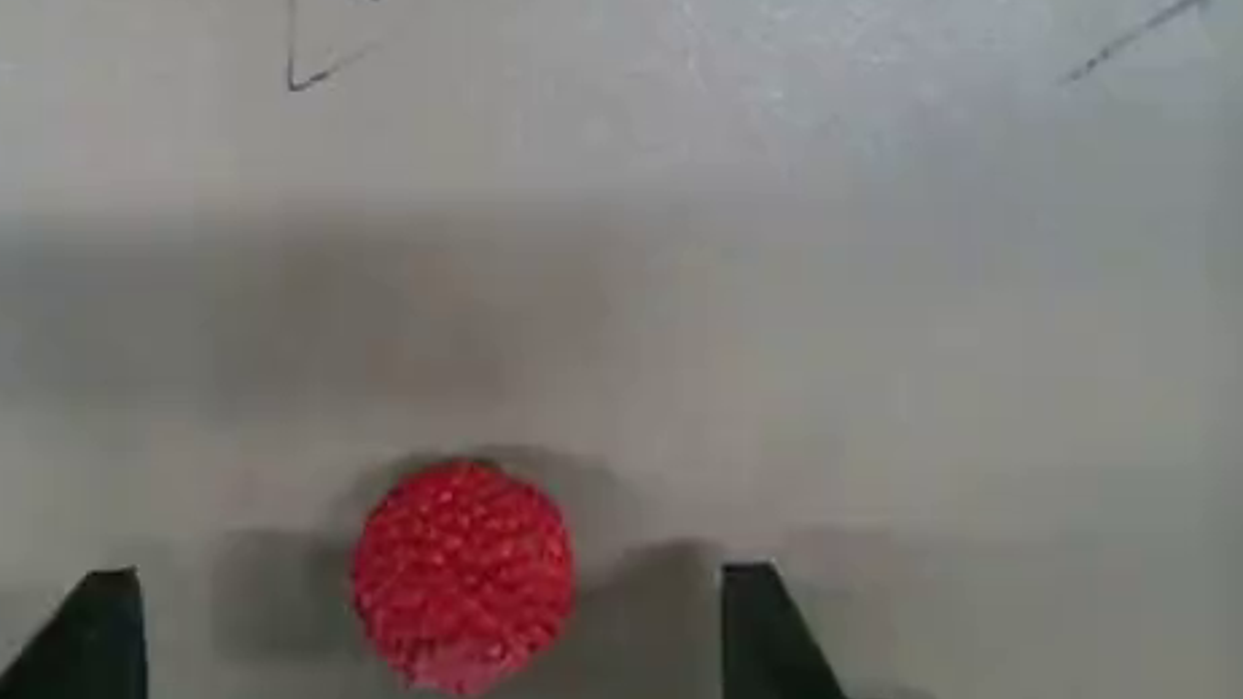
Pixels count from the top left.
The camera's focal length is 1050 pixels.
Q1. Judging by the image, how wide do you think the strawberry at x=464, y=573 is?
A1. about 32 millimetres

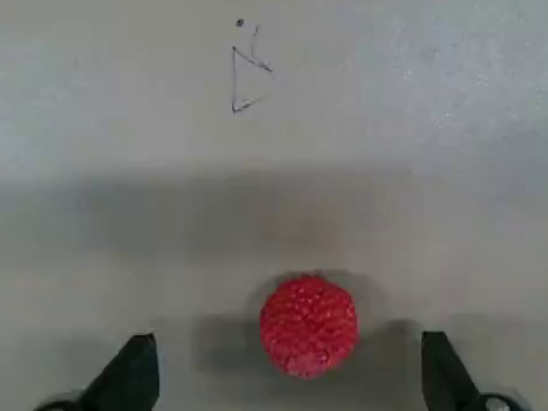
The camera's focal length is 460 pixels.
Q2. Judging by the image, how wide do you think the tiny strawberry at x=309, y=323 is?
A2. about 32 millimetres

